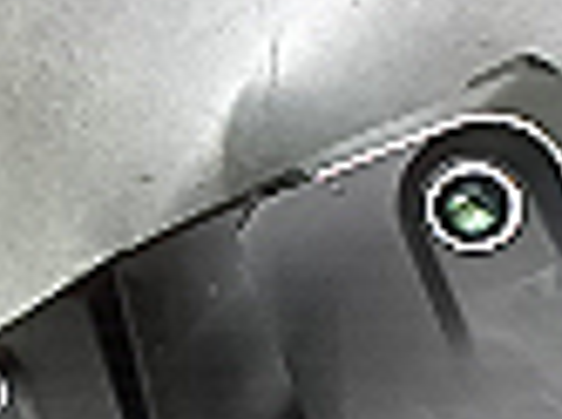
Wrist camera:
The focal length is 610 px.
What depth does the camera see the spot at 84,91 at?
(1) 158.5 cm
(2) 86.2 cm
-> (2)
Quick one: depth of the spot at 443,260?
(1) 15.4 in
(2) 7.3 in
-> (1)
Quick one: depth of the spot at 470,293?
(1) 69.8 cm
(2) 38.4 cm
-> (2)
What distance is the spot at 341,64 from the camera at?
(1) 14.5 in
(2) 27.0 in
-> (2)
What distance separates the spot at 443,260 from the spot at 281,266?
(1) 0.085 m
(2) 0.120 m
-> (2)
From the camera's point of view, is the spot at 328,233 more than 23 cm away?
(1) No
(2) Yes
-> (2)
